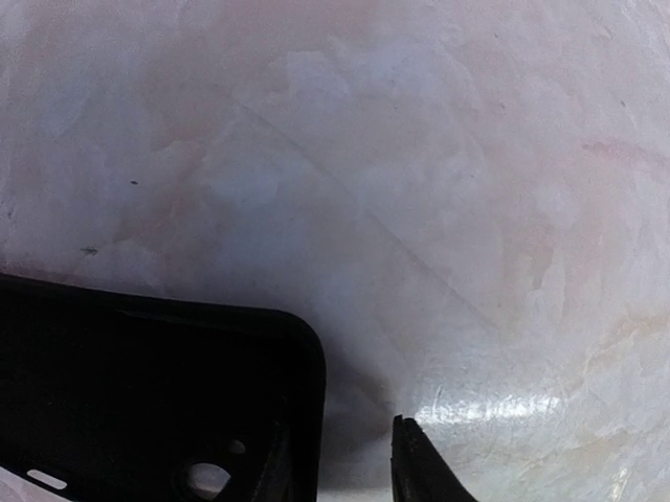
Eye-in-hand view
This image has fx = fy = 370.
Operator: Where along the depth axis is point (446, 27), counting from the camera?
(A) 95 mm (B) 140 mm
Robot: A
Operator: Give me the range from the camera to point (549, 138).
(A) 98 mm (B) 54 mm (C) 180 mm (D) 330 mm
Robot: A
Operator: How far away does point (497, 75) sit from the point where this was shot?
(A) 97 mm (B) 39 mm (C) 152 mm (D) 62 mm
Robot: A
